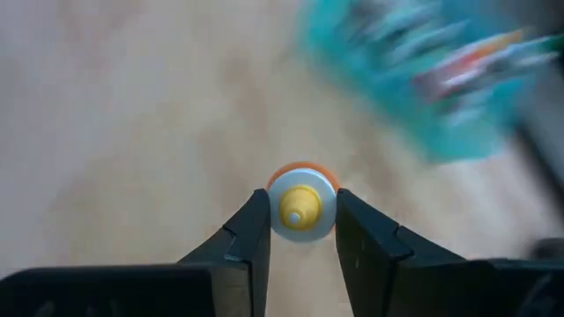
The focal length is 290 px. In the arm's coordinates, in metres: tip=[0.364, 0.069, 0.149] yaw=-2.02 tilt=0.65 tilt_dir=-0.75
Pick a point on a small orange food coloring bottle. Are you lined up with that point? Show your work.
Small orange food coloring bottle: at (301, 210)
Going straight down, the gripper lands at: (309, 206)
Offset right in the picture ≈ -0.007 m
Offset up in the picture ≈ -0.002 m
Picture right, in the arm's axes = (cos(yaw), sin(yaw)) = (cos(-2.02), sin(-2.02)) = (-0.434, -0.901)
Picture up, in the arm's axes = (-sin(yaw), cos(yaw)) = (0.901, -0.434)
Move = offset right × picture right + offset up × picture up = -0.007 × (-0.434, -0.901) + (-0.002) × (0.901, -0.434) = (0.001, 0.007) m
New position = tip + move = (0.364, 0.069) + (0.001, 0.007) = (0.365, 0.076) m
Distance to move = √(0.001² + 0.007²) = 0.007 m
Lined up (within 0.02 m)? 0.007 < 0.02, so yes
